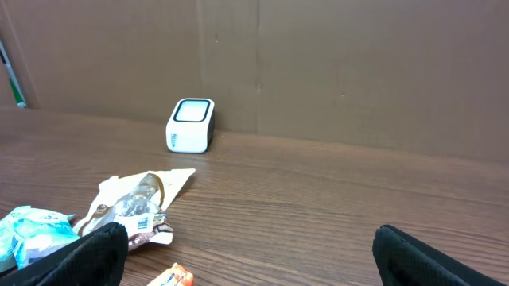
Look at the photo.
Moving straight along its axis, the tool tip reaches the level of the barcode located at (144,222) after 0.171 m.
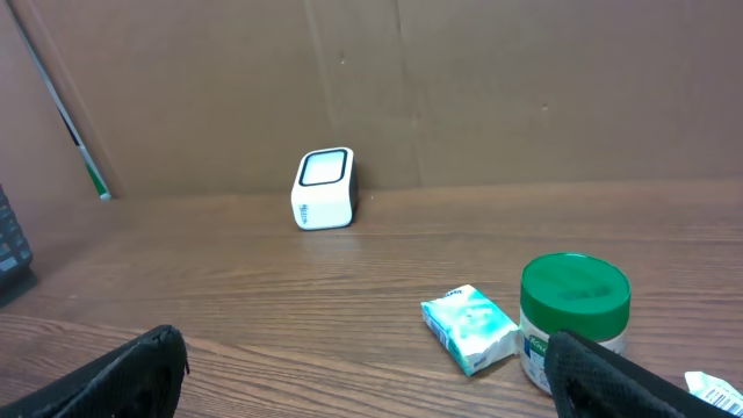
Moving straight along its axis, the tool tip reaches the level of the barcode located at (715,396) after 0.078 m.
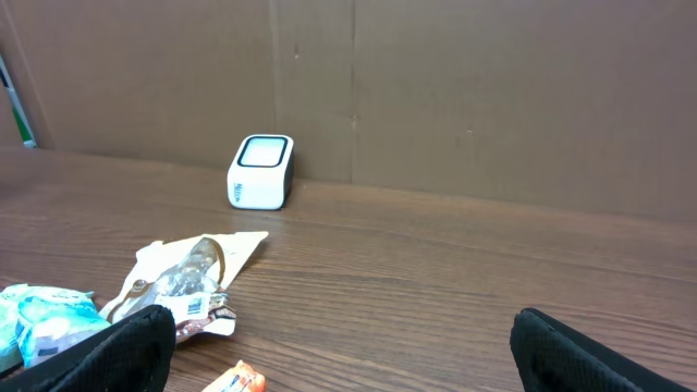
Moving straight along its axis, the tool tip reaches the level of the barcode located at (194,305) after 0.169 m.
